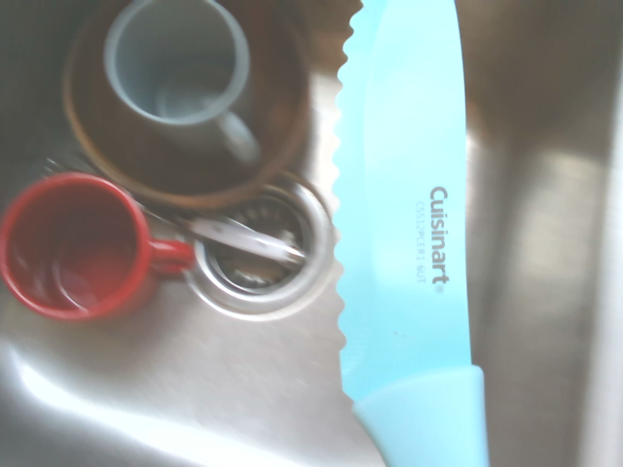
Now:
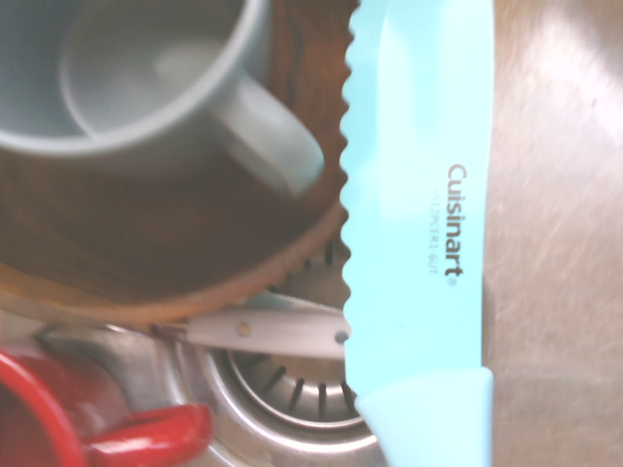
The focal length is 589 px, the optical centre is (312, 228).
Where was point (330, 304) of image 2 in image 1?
[263, 231]
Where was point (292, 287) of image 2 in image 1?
[246, 220]
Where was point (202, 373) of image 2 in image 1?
[193, 248]
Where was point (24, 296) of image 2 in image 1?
[128, 182]
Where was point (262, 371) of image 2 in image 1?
[222, 256]
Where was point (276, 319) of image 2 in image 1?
[234, 228]
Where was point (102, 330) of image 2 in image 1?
[151, 217]
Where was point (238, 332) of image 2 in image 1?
[214, 230]
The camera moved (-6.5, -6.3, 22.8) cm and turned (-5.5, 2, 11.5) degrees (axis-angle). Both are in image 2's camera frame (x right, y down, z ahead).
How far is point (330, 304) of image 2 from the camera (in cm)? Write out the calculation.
In image 1: (263, 231)
Lens distortion: small
Corrected for the turn = (263, 231) rotated by (5.5, -2, -11.5) degrees = (238, 186)
Parallax in y = 186 - 304 = -118 px
Pixels from centre = 186 - 228 = -42 px
Depth = (focal length * move down - pixels from centre * move ahead) / parallax = (589 * (-6.3) - (-42) * 22.8) / (-118) = (-3710.7 - (-957.6)) / (-118) = -2753.1 / (-118) = 23.3 cm
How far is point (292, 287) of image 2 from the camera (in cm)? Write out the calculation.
In image 1: (246, 220)
Lens distortion: small
Corrected for the turn = (246, 220) rotated by (5.5, -2, -11.5) degrees = (219, 179)
Parallax in y = 179 - 287 = -108 px
Pixels from centre = 179 - 228 = -49 px
Depth = (focal length * move down - pixels from centre * move ahead) / parallax = (589 * (-6.3) - (-49) * 22.8) / (-108) = (-3710.7 - (-1117.2)) / (-108) = -2593.5 / (-108) = 24.0 cm
